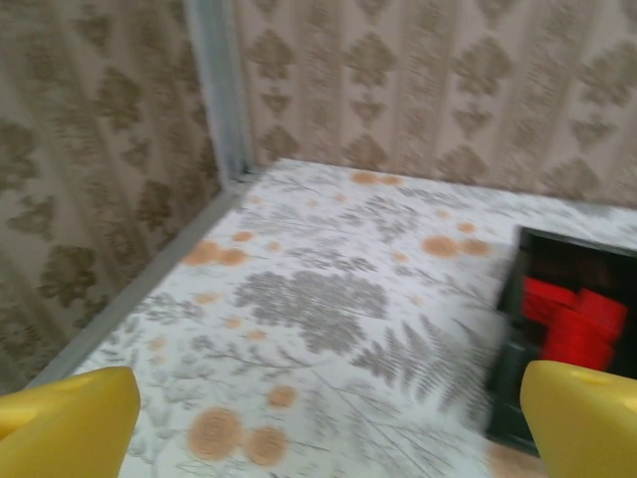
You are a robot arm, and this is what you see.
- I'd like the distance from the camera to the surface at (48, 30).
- Approximately 341 millimetres
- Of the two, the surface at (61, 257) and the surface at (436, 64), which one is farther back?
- The surface at (436, 64)
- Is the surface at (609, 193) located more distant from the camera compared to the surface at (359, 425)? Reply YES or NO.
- YES
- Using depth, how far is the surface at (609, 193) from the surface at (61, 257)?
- Approximately 664 millimetres
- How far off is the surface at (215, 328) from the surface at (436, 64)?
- Approximately 410 millimetres
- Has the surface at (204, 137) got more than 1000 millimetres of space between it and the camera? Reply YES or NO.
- NO
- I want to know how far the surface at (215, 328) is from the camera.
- Approximately 367 millimetres
